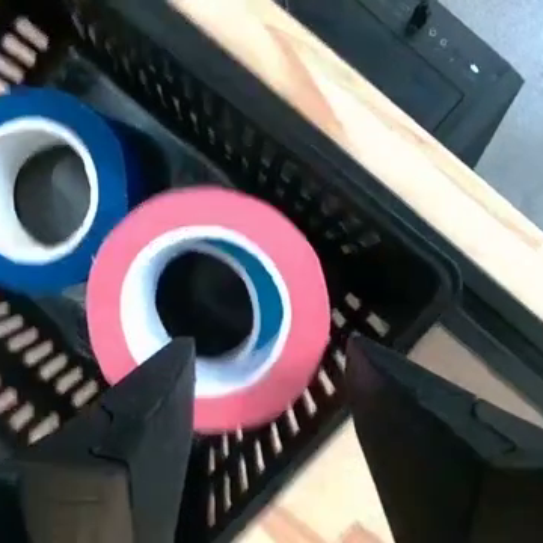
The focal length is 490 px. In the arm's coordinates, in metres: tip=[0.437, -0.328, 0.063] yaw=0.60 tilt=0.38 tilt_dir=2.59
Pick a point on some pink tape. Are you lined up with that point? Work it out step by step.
Pink tape: at (207, 309)
Spot straight below the gripper: (279, 349)
Gap right in the image ≈ -0.028 m
Gap up in the image ≈ 0.005 m
Image right, in the arm's axes = (cos(yaw), sin(yaw)) = (cos(0.60), sin(0.60)) = (0.825, 0.565)
Image up, in the arm's axes = (-sin(yaw), cos(yaw)) = (-0.565, 0.825)
Move = gap right × image right + gap up × image up = -0.028 × (0.825, 0.565) + 0.005 × (-0.565, 0.825) = (-0.026, -0.012) m
Goal = tip + move = (0.437, -0.328) + (-0.026, -0.012) = (0.411, -0.340) m
Length of the move = √((-0.026)² + (-0.012)²) = 0.029 m
Lined up (within 0.02 m)? 0.029 ≥ 0.02, so no
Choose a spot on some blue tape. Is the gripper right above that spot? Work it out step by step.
Blue tape: at (33, 183)
Spot straight below the gripper: (279, 349)
Gap right in the image ≈ -0.091 m
Gap up in the image ≈ 0.049 m
Image right, in the arm's axes = (cos(yaw), sin(yaw)) = (cos(0.60), sin(0.60)) = (0.825, 0.565)
Image up, in the arm's axes = (-sin(yaw), cos(yaw)) = (-0.565, 0.825)
Move = gap right × image right + gap up × image up = -0.091 × (0.825, 0.565) + 0.049 × (-0.565, 0.825) = (-0.103, -0.011) m
Goal = tip + move = (0.437, -0.328) + (-0.103, -0.011) = (0.334, -0.339) m
Length of the move = √((-0.103)² + (-0.011)²) = 0.104 m
Lined up (within 0.02 m)? 0.104 ≥ 0.02, so no
